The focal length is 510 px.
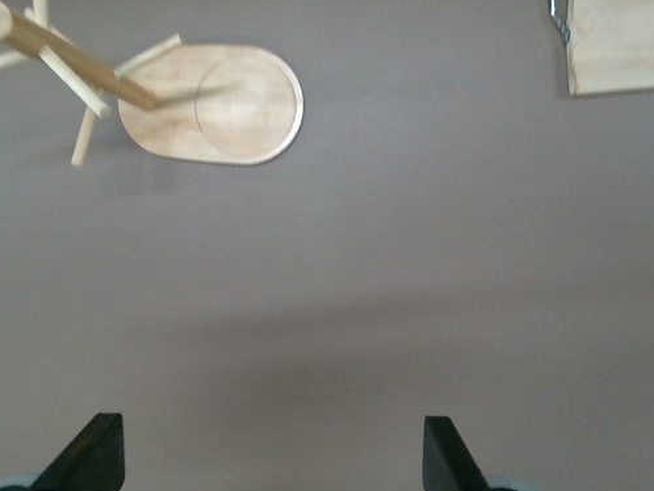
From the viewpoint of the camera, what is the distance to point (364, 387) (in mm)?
636

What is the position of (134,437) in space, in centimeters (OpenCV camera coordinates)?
(-24.4, 24.4, 63.9)

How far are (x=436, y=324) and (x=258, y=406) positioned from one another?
0.798 feet

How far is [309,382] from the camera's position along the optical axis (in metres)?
0.635

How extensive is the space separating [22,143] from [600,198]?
2.300ft

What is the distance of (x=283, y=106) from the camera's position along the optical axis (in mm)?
593

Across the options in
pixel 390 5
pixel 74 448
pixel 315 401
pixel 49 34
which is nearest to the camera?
pixel 74 448

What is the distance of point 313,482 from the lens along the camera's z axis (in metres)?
0.648

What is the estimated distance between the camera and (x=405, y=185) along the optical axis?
2.008ft

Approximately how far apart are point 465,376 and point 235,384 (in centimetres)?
28.4

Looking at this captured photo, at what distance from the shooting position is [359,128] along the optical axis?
1.983 ft

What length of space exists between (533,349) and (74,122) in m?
0.624

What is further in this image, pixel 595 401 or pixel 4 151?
pixel 595 401

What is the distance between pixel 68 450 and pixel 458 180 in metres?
0.551

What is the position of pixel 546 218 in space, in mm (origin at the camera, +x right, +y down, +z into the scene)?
(263, -33, 618)

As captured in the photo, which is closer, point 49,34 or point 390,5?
point 49,34

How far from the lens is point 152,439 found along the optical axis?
63.9 centimetres

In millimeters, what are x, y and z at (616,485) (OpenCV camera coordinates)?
(361, 299, 652)

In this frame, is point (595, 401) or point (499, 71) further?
point (595, 401)

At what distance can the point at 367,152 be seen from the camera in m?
0.607

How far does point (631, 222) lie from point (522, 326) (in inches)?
7.05

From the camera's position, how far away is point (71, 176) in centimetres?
60.5

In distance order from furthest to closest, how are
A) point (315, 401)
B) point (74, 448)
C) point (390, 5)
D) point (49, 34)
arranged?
point (315, 401) → point (390, 5) → point (49, 34) → point (74, 448)
